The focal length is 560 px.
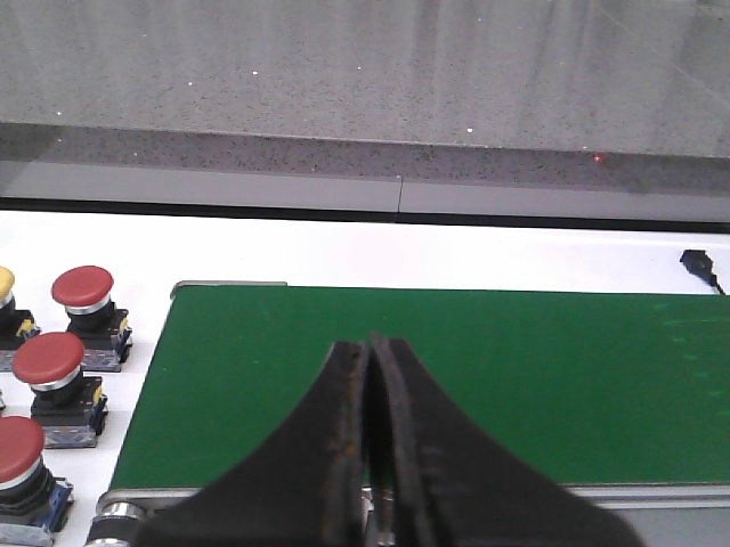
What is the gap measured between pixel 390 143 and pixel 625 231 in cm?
27.7

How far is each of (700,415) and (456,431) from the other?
32.5 cm

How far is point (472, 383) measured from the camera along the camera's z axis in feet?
1.120

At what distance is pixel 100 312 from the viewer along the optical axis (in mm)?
390

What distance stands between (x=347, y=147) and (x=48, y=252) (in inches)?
11.45

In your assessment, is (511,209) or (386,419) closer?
(386,419)

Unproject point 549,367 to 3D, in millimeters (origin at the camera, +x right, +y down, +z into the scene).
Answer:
(115, 74, 355)

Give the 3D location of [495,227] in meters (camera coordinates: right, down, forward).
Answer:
(0.138, -0.024, 0.600)

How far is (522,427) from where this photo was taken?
0.319 metres

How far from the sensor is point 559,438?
0.315m

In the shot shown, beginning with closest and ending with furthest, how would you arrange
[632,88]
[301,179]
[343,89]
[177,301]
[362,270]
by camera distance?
[177,301], [362,270], [301,179], [343,89], [632,88]

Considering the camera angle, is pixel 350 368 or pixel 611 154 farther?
pixel 611 154

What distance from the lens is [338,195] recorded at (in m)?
0.580

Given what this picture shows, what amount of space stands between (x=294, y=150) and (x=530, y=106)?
0.269 meters

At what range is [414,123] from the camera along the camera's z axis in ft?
1.865

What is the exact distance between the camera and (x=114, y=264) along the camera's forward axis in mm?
511

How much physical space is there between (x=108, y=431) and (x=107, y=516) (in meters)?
0.126

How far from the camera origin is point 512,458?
6.9 centimetres

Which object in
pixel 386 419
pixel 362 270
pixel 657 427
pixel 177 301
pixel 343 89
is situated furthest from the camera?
pixel 343 89

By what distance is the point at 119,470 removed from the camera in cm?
28.4

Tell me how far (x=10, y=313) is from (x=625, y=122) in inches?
23.17

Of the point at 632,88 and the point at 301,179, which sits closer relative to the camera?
the point at 301,179

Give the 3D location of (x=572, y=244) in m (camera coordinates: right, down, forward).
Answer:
(0.213, -0.006, 0.583)
